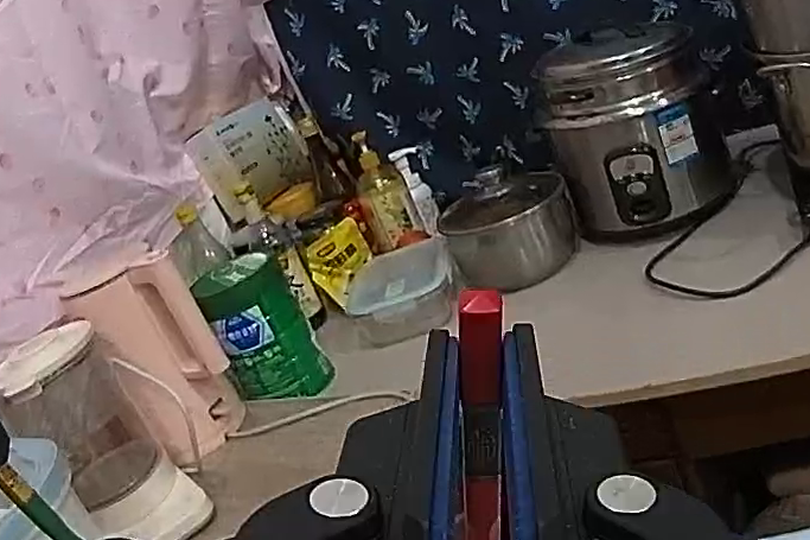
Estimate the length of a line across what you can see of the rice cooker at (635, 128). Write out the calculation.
Physical size ≈ 22.2 cm
Edge pixels: (552, 150), (712, 108)
Size in pixels = √((712 − 552)² + (150 − 108)²) = 165 px
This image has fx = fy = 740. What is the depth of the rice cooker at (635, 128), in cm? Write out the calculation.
Depth = focal length × physical size ÷ size in pixels = 740 × 22.2 ÷ 165 = 99.6 cm
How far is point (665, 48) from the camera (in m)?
0.928
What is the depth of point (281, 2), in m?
1.318
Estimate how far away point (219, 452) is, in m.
0.774
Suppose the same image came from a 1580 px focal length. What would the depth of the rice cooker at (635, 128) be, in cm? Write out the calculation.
Depth = focal length × physical size ÷ size in pixels = 1580 × 22.2 ÷ 165 = 212.6 cm
